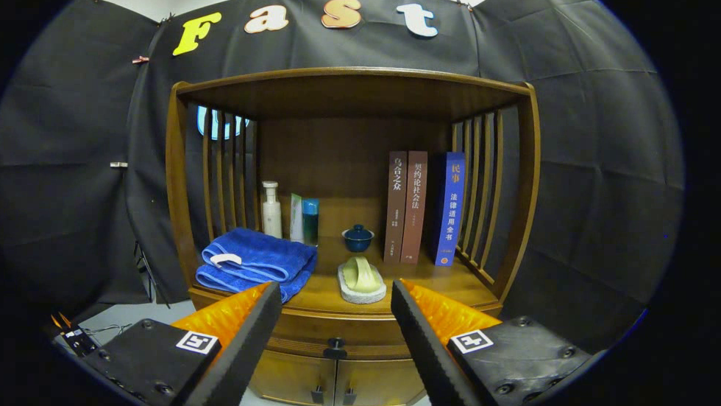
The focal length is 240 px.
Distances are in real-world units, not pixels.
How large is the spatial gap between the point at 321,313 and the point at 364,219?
1.187ft

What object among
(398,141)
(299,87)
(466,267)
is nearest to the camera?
(299,87)

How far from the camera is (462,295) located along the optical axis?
36.5 cm

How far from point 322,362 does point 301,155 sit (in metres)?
0.564

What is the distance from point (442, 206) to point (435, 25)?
1.149 metres

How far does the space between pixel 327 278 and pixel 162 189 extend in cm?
110.5

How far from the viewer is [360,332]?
12.79 inches

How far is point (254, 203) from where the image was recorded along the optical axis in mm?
623

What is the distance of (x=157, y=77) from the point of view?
792 mm

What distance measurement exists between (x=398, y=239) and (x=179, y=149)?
0.454 meters

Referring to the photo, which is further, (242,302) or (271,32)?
(271,32)

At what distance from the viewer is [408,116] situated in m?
0.550

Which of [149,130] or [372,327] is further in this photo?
[149,130]

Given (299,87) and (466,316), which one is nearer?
(466,316)

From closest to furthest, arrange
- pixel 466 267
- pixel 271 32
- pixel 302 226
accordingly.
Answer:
1. pixel 466 267
2. pixel 302 226
3. pixel 271 32

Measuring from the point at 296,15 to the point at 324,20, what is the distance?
162mm

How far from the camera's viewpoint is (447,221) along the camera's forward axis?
464 millimetres

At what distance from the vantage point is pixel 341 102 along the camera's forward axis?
42.0 centimetres

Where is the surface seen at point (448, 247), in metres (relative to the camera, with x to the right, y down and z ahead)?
(0.185, 0.109, 0.474)

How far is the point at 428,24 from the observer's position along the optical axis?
870 millimetres

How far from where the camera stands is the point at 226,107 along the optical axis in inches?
15.57

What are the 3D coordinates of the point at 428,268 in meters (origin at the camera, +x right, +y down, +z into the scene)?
(0.144, 0.158, 0.477)

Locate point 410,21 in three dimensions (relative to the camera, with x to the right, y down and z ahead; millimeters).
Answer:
(291, -1049, 866)
